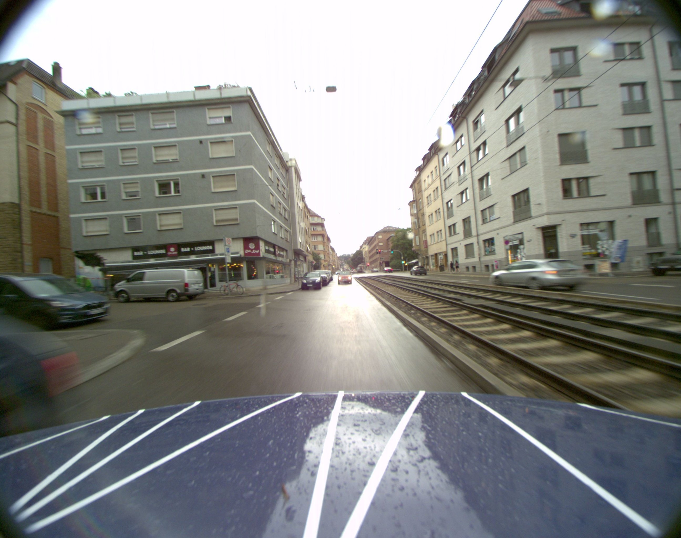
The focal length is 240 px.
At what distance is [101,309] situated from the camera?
8.53 m

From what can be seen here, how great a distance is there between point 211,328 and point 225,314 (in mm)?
2549

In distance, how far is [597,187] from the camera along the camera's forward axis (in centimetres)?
1860

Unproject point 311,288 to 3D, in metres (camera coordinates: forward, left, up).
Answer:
(19.93, 2.56, -1.37)

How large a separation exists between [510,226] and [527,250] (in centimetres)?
308

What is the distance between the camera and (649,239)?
62.2ft

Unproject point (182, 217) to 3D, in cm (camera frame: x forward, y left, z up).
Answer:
(1923, 1279, 432)

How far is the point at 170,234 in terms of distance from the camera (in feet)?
63.1

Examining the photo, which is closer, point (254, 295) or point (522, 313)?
point (522, 313)

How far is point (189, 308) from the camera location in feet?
39.7

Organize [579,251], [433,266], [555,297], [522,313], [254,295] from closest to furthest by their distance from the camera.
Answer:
1. [522,313]
2. [555,297]
3. [254,295]
4. [579,251]
5. [433,266]

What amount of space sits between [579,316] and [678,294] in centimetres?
657

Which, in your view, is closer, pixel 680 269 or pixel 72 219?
pixel 680 269

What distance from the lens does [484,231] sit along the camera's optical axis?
26929mm

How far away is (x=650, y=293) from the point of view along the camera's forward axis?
9.44 m

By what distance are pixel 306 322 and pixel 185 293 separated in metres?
10.1

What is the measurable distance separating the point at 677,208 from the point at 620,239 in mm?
4964

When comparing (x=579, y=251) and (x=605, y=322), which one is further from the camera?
(x=579, y=251)

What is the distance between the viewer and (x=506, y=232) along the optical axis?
23432 millimetres

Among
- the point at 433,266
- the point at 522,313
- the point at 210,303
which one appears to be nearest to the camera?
the point at 522,313

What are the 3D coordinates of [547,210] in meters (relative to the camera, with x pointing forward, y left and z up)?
(18.61, -15.98, 4.80)

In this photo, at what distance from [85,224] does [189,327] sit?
20624mm

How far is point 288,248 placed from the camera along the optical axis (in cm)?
2937
